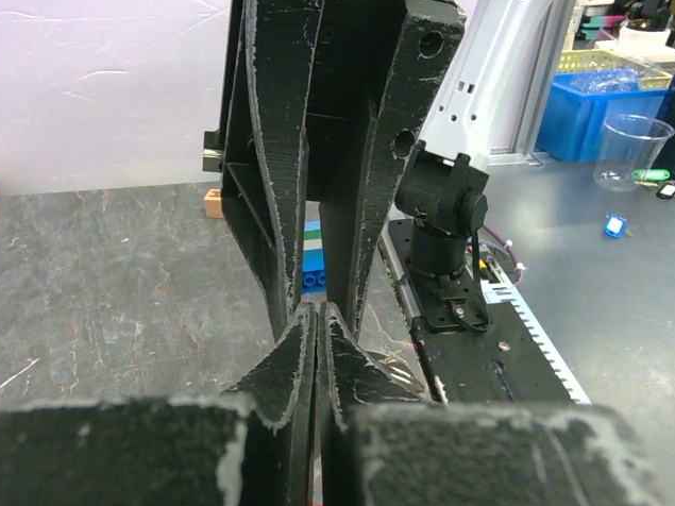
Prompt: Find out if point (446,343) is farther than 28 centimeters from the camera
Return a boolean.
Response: true

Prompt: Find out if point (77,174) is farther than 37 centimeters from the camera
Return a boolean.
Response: true

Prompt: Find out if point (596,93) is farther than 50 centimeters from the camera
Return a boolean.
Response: true

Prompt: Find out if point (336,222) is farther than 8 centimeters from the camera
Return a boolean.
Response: true

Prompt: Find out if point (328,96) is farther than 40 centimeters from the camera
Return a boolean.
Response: false

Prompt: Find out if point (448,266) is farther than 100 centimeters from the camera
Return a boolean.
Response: false

